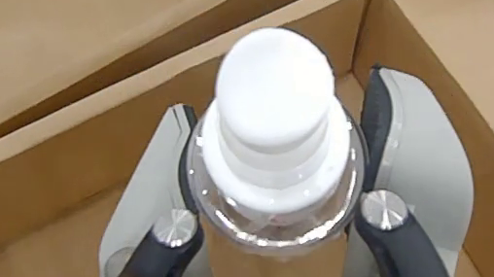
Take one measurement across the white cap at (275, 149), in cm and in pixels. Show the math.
Actual size ~ 3.5 cm
Edges: (275, 29), (275, 216)
Apparent size = 216 - 29 = 187 px
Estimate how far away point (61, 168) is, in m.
0.178
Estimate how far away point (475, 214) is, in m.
0.181
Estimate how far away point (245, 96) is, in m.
0.076
